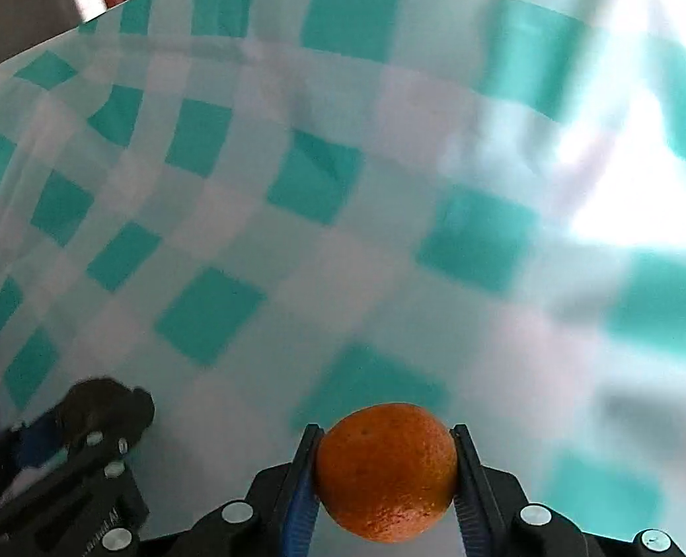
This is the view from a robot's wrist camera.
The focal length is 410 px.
[request] does point [254, 337] sit closer to the lens than the orange located at [387, 474] does
[reply] No
[request] Give the depth of point [210, 485] relative to the camera.
[reply] Roughly 6.4 inches
[request] How far into the scene is point [355, 196], counting from the camera?
[reply] Roughly 9.7 inches
[request] In terms of distance to the camera, which is greater: point [326, 275] or point [568, 431]?
[reply] Point [326, 275]
[request] How far off is point [305, 245] from the orange located at [387, 474]?
[reply] Roughly 6.8 inches
[request] From this vantage point, how far off is point [305, 245]?
[reply] Roughly 9.6 inches
